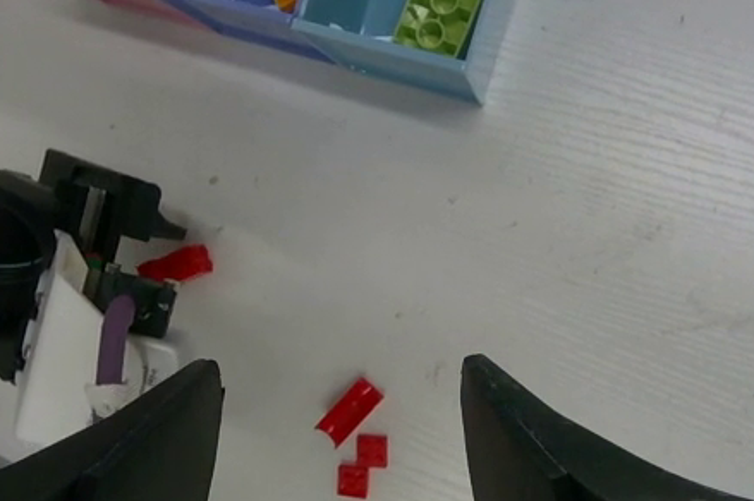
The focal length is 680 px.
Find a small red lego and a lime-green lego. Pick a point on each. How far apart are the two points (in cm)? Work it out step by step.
Small red lego: pixel (363, 397), depth ≈ 34.7 cm
Lime-green lego: pixel (442, 7), depth ≈ 31.2 cm
Difference across the image ≈ 18.9 cm
Depth difference = 34.7 - 31.2 = 3.5 cm
Total distance = sqrt(difference across the image^2 + depth difference^2) = sqrt(18.9^2 + 3.5^2) = 19.2 cm
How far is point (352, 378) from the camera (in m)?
0.35
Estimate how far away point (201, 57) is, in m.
0.36
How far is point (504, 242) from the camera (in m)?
0.33
